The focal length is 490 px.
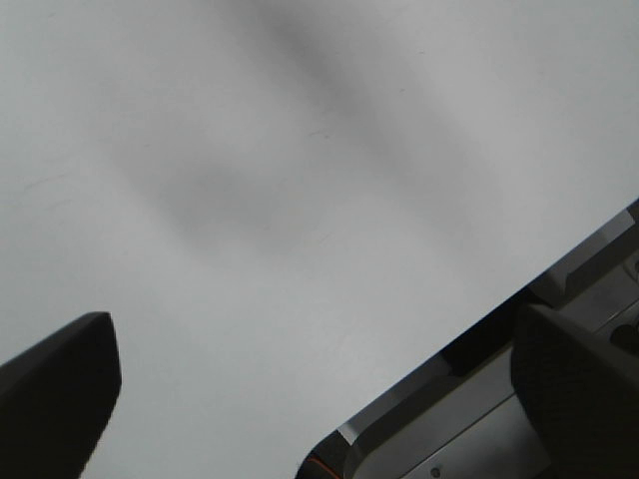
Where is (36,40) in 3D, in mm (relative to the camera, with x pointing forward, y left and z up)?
(236, 133, 84)

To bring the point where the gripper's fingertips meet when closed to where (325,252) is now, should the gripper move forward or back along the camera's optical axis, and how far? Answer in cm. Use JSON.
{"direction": "forward", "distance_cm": 14.3}

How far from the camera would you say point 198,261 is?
0.854 ft

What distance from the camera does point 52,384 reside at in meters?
0.092

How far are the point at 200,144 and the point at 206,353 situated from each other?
0.372 feet

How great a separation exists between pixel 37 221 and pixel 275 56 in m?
0.146

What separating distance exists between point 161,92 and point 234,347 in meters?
0.139

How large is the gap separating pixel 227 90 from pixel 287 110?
1.22 inches

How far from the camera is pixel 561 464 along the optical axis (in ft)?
0.340

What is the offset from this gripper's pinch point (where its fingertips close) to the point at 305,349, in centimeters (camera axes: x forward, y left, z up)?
(15.3, 0.7, -4.1)

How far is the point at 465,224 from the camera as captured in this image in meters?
0.266

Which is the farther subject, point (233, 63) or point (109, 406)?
point (233, 63)

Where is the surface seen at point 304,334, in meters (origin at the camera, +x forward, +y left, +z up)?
(0.272, 0.007, -0.065)

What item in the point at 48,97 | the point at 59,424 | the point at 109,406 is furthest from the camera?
the point at 48,97

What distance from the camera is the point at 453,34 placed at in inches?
9.75

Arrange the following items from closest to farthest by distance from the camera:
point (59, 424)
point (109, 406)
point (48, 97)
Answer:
point (59, 424) → point (109, 406) → point (48, 97)

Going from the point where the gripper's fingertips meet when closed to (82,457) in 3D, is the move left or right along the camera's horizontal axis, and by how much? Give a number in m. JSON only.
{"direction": "left", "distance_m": 0.049}

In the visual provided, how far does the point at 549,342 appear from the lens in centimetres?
10.6

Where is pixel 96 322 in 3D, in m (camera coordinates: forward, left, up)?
(0.110, 0.049, -0.023)

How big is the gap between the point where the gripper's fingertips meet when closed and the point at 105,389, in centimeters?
4.9

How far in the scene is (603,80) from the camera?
0.842 feet

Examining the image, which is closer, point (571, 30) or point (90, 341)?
point (90, 341)

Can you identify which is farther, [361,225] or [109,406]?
[361,225]

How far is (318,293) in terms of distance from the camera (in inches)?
10.55

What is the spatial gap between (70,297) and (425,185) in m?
0.195

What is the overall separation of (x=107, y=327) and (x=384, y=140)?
17.6cm

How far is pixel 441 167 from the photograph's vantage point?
0.259 m
